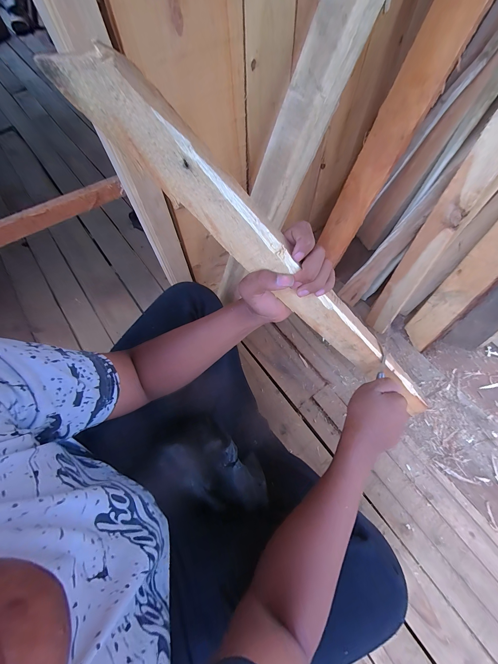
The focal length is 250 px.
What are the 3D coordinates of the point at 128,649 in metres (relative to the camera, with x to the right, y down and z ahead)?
(-0.091, 0.240, 0.192)

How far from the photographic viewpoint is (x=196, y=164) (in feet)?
0.66

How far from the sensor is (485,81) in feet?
1.73

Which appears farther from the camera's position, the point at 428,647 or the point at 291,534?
the point at 428,647

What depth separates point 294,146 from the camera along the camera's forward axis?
43.5 cm

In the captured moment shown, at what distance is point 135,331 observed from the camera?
52.0 cm

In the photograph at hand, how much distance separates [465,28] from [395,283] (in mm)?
441

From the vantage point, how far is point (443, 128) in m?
0.60

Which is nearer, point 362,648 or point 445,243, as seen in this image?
point 362,648

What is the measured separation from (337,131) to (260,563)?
852mm

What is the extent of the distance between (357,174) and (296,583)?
29.72 inches

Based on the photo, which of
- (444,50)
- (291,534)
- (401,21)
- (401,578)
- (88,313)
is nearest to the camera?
(291,534)

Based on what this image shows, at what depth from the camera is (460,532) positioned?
530mm

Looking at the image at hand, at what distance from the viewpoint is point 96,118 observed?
0.18m

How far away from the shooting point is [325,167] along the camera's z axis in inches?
27.16

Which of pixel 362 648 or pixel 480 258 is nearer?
pixel 362 648

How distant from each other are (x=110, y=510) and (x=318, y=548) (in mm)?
252

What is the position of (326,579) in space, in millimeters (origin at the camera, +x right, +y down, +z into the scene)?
(92, 294, 303)

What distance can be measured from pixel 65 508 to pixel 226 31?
0.60 meters

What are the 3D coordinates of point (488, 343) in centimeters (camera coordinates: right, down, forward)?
(67.3, 3.2, 71.3)

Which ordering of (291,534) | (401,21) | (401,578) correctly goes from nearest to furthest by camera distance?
(291,534)
(401,578)
(401,21)

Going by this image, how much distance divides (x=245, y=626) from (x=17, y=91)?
2177mm

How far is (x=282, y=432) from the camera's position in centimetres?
60.9
